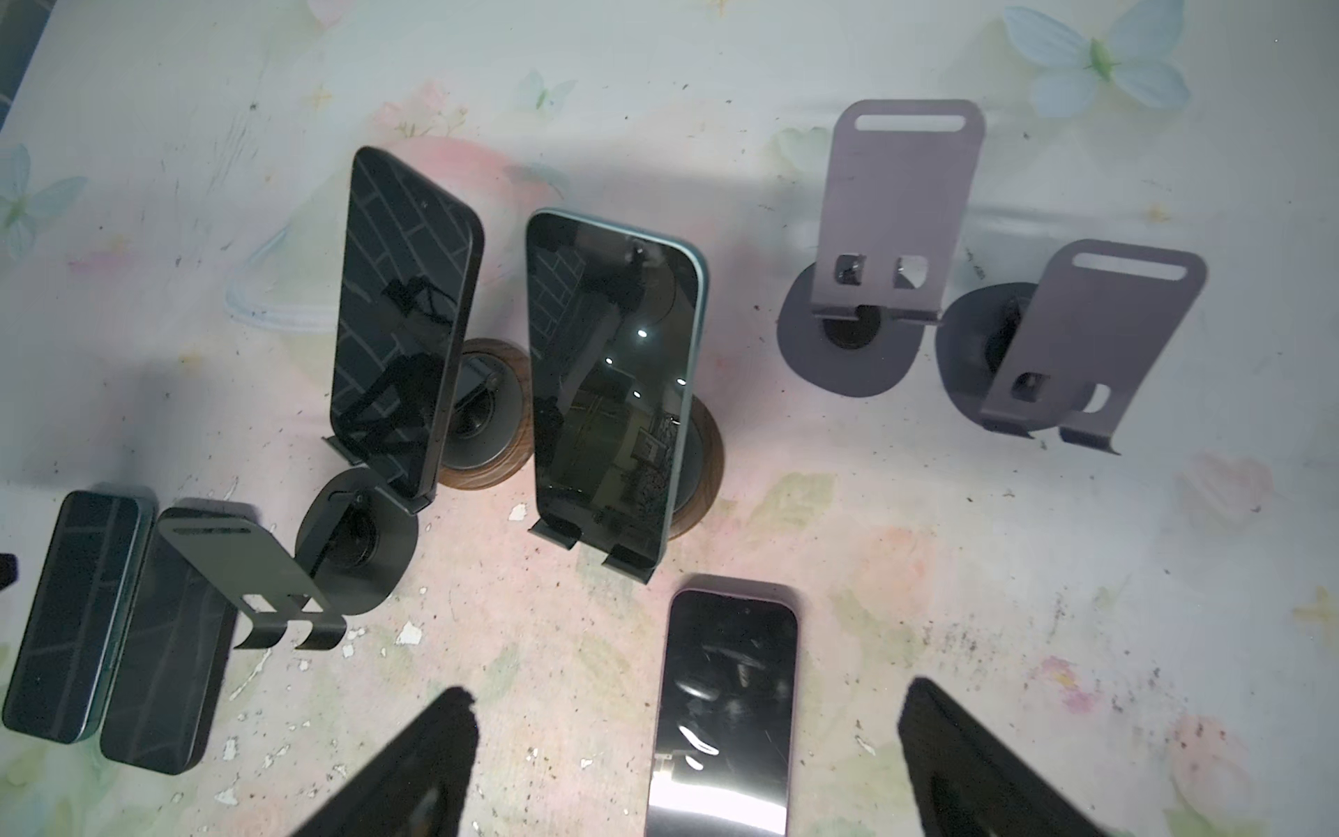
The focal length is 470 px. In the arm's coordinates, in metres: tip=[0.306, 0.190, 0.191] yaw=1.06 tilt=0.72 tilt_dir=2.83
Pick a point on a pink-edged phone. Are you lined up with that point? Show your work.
Pink-edged phone: pixel (732, 640)
Spot straight below the gripper: (728, 612)
Error right in the image: about 0.002 m
Error up in the image: about -0.013 m
Image right, in the arm's axes = (cos(yaw), sin(yaw)) = (cos(1.06), sin(1.06)) = (0.489, 0.872)
Image up, in the arm's axes = (-sin(yaw), cos(yaw)) = (-0.872, 0.489)
Move = error right * image right + error up * image up = 0.002 * (0.489, 0.872) + (-0.013) * (-0.872, 0.489) = (0.012, -0.005) m
New position = tip + move = (0.306, 0.190) + (0.012, -0.005) = (0.318, 0.185) m
Distance to move = sqrt(0.012^2 + (-0.005)^2) = 0.013 m
Lined up (within 0.02 m)? 0.013 < 0.02, so yes
